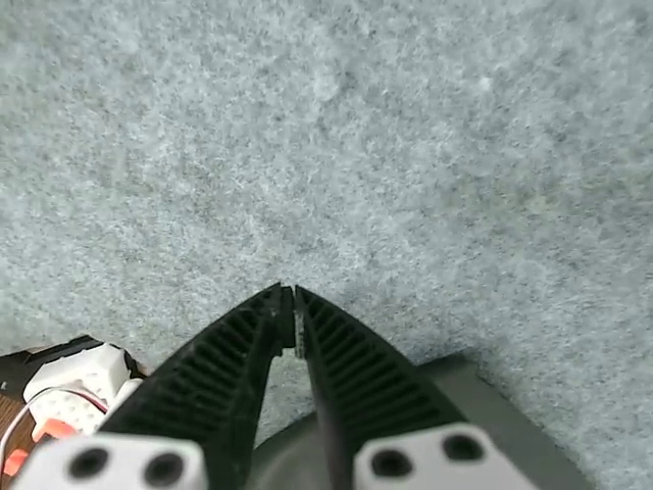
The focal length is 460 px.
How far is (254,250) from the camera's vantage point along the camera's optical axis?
18.8 centimetres

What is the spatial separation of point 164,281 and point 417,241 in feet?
0.360

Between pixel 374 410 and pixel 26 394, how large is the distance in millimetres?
218

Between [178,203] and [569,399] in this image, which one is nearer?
[178,203]

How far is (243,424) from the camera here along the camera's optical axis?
3.78 inches

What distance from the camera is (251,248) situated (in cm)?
18.7

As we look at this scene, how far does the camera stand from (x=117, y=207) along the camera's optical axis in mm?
185

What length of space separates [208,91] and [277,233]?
0.058 meters

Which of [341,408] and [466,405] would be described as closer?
[341,408]

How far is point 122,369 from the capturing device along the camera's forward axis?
0.228 m

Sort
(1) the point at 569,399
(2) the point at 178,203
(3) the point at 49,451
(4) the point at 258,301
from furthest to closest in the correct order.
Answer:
(1) the point at 569,399, (2) the point at 178,203, (4) the point at 258,301, (3) the point at 49,451

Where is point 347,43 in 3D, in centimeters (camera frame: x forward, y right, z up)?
(14.2, 0.8, 5.9)

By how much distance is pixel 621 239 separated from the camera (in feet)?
0.542

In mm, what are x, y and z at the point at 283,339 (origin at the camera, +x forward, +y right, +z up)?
(125, -10, -27)

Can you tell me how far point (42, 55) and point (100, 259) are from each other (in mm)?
83

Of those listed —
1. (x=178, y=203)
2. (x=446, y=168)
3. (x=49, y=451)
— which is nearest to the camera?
(x=49, y=451)

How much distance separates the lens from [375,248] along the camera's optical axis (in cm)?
18.0

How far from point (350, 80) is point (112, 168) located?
9.6 centimetres

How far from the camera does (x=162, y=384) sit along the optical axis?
0.093m

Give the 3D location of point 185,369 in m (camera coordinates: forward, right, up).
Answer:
(0.097, -0.028, -0.027)

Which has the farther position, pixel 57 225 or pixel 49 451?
pixel 57 225

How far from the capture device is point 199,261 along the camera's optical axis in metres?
0.195

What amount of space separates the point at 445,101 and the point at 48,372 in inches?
8.77
